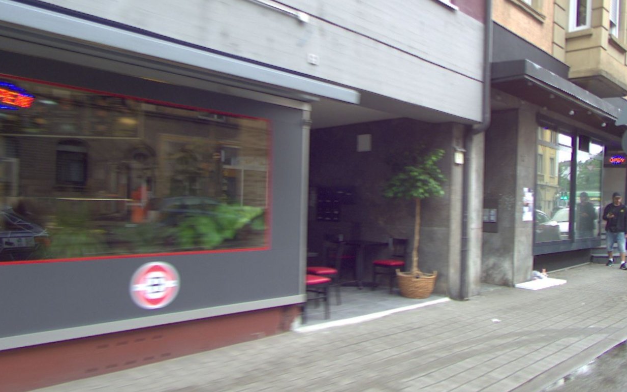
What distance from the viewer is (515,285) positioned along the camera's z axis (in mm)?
9080

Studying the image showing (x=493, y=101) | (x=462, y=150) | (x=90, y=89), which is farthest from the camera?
(x=493, y=101)

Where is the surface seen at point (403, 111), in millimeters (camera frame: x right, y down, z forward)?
(1294, -1162, 7268)

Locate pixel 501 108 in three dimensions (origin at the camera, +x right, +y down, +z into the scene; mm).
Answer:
(3517, -1582, 9474)

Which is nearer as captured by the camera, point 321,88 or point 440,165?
point 321,88

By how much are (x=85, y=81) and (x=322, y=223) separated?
639 cm

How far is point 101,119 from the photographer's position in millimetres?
7158

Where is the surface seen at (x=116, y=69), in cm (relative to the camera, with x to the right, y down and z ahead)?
(-158, -97, 407)

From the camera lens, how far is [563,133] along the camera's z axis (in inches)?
420

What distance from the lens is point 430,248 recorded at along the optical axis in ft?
26.5

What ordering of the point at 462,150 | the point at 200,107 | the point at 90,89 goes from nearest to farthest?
the point at 90,89 < the point at 200,107 < the point at 462,150

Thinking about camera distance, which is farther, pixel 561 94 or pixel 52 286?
pixel 561 94

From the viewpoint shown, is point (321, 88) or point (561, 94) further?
point (561, 94)

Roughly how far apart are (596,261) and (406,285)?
7.84m

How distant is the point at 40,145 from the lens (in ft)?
31.8

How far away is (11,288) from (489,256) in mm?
8154

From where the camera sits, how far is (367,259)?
899 cm

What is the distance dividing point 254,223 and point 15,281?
226 cm

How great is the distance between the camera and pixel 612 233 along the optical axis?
12442 mm

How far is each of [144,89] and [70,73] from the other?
567 millimetres

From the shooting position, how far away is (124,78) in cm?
414

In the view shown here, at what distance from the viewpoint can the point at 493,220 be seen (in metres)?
9.55

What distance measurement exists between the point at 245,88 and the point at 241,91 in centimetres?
4
